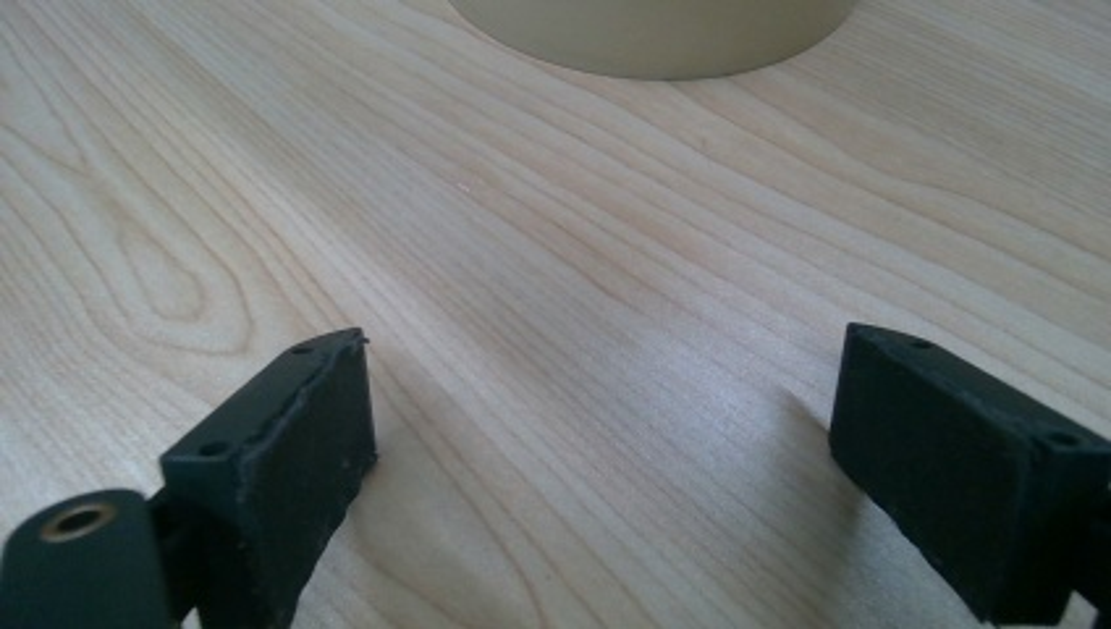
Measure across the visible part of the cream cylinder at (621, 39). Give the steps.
Actual size ≈ 8.7 cm
Endpoints: (496, 39), (821, 39)
Size in the image = 821 - 496 = 325 px
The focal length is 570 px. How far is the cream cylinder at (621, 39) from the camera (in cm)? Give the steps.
Depth = focal length × actual size / size in the image = 570 × 8.7 / 325 = 15.3 cm
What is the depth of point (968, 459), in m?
0.064
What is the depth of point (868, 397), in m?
0.080
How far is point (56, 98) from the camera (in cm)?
14.3
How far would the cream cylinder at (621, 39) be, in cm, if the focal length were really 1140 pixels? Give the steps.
Depth = focal length × actual size / size in the image = 1140 × 8.7 / 325 = 30.5 cm
